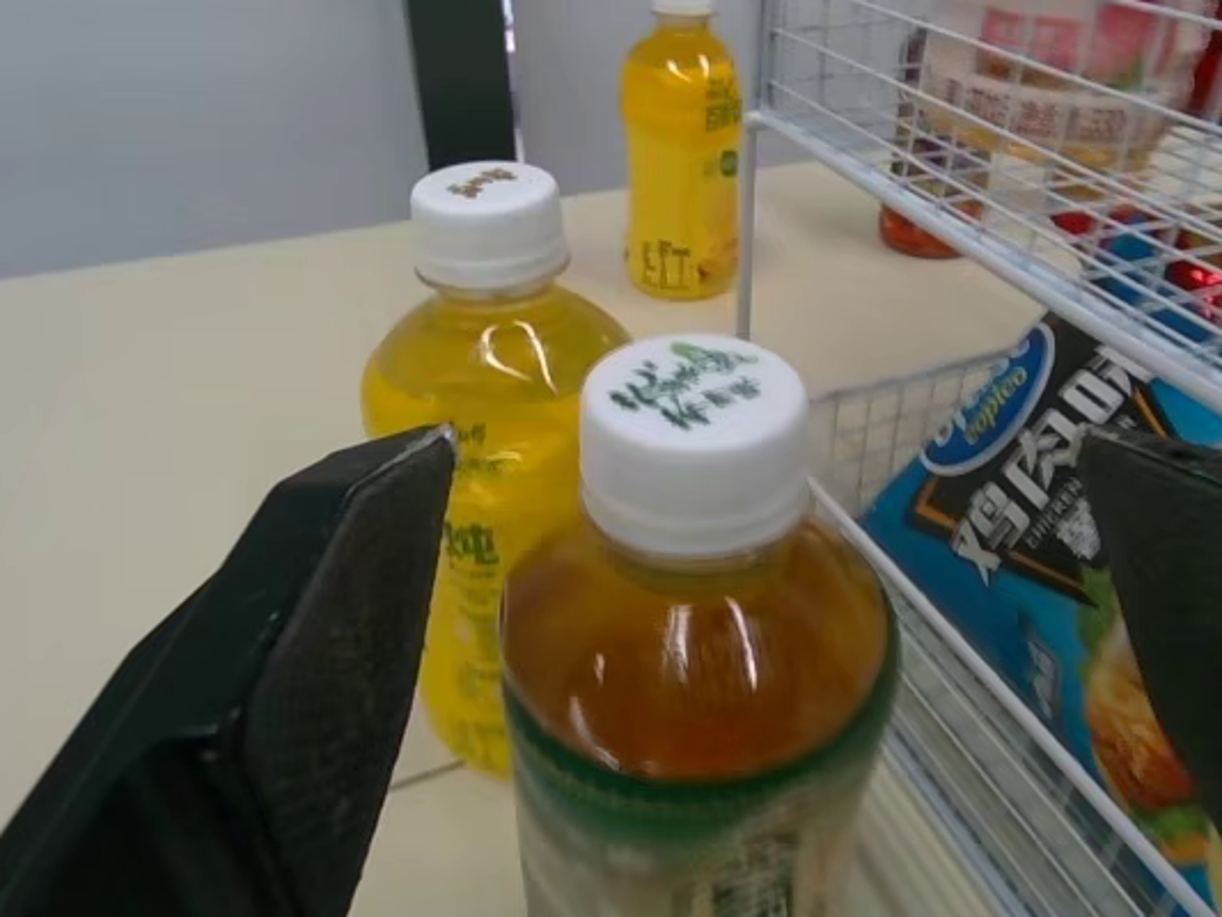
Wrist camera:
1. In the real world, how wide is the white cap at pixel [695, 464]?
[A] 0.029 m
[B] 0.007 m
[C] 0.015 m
A
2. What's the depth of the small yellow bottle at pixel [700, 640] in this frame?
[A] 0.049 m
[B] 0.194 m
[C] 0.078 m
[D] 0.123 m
D
